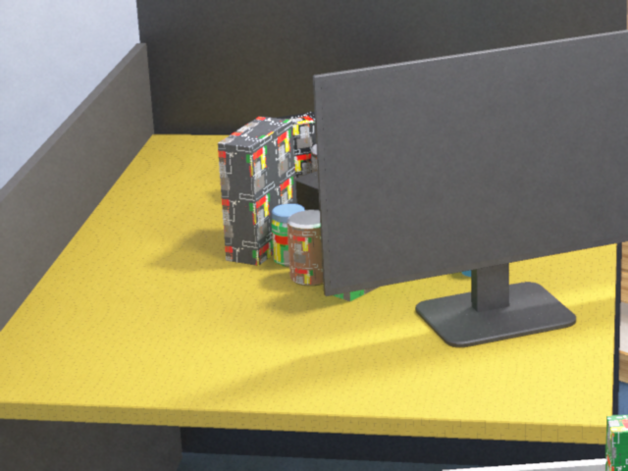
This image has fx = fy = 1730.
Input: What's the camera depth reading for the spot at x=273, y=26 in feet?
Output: 11.6 feet
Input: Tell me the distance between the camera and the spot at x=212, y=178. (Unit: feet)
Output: 11.1 feet
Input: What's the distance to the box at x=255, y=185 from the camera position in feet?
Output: 9.6 feet
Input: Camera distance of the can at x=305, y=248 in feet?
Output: 9.3 feet
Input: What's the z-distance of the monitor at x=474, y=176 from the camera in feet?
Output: 8.6 feet
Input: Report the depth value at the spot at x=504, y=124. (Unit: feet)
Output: 8.6 feet
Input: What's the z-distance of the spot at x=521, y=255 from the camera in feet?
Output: 8.9 feet
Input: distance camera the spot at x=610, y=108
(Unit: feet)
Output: 8.7 feet
